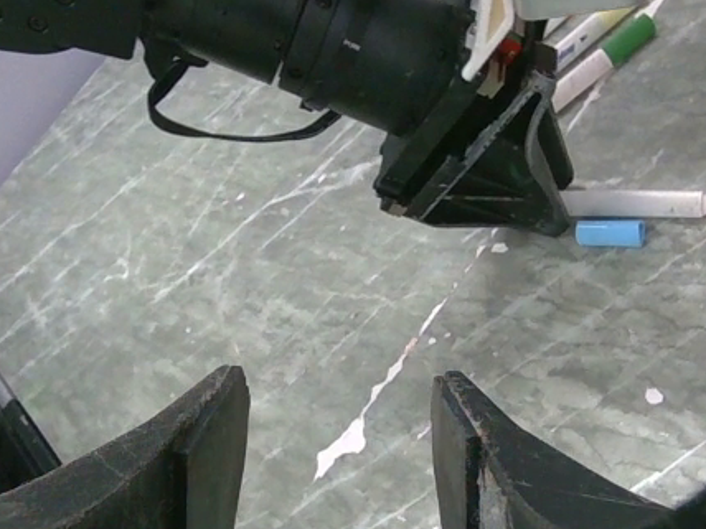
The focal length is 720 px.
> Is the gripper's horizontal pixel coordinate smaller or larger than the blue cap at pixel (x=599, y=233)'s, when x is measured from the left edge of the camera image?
smaller
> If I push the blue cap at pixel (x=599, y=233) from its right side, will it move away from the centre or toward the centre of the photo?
toward the centre
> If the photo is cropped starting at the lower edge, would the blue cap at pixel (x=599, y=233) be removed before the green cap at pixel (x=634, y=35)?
yes
